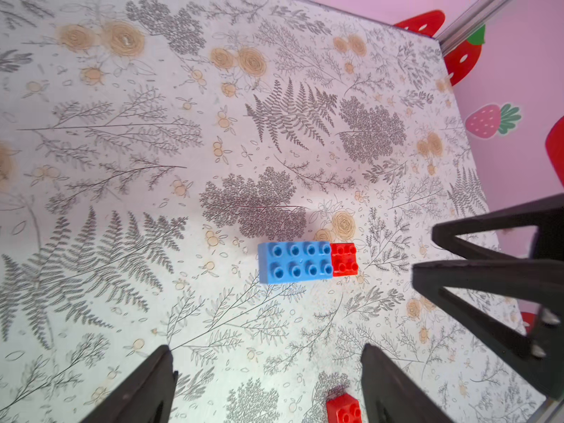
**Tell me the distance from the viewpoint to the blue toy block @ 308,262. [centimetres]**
It's about 20.4 cm away.

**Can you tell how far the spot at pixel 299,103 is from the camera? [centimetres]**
Maybe 34.2 cm.

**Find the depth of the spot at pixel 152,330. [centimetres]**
The depth is 20.8 cm.

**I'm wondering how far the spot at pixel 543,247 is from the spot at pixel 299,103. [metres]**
About 0.285 m apart.

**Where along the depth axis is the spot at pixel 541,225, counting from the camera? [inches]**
About 6.3 in from the camera.

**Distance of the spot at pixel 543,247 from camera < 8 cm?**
No

